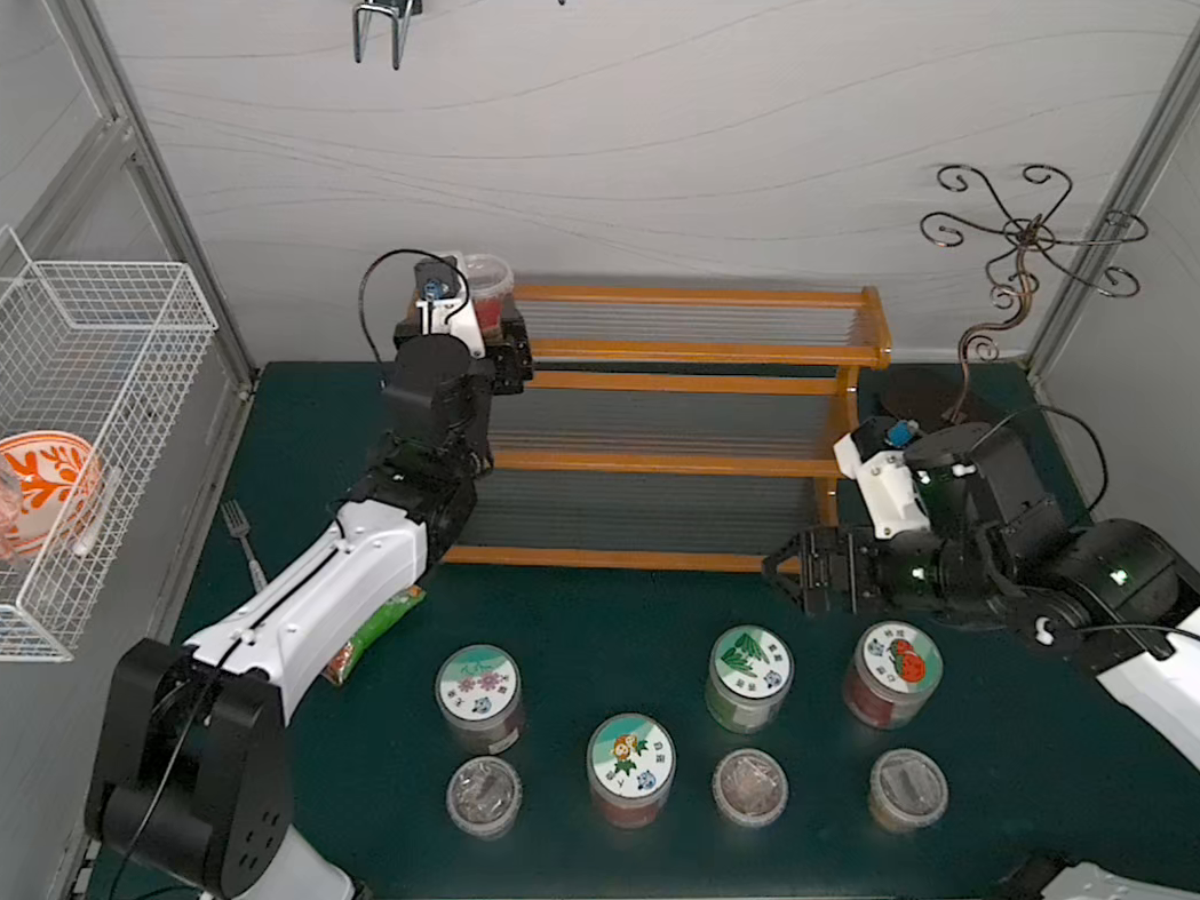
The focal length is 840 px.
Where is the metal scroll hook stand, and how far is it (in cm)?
(1033, 243), 93.0 cm
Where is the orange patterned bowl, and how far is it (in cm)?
(61, 476), 69.1 cm
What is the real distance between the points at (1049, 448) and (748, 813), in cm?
70.1
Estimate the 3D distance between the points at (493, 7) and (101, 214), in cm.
46.1
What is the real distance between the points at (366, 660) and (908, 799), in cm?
57.7
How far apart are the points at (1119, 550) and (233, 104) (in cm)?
99.2
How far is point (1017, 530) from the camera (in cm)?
50.8
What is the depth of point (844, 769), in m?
0.808
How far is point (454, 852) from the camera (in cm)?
81.7
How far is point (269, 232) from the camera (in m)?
1.103
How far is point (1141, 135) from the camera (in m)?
0.996
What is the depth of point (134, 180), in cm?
100.1
